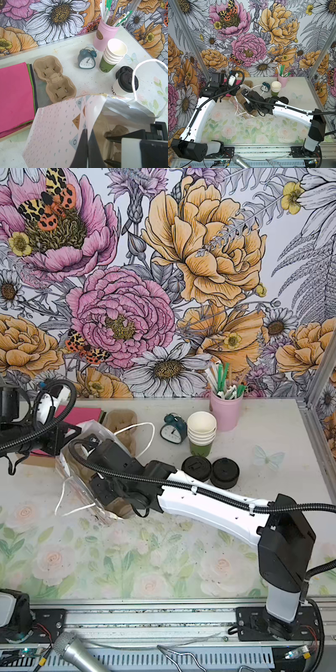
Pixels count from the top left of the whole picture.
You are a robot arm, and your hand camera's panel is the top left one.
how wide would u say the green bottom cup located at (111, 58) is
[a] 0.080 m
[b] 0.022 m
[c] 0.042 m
a
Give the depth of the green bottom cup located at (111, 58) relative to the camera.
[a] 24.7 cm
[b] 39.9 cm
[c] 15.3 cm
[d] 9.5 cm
b
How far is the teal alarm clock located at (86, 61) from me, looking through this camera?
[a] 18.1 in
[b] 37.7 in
a
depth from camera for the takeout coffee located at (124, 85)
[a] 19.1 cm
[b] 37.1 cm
b
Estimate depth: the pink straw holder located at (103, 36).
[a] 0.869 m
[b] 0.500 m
b
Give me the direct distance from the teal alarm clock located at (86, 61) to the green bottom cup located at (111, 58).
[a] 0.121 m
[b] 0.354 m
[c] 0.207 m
a
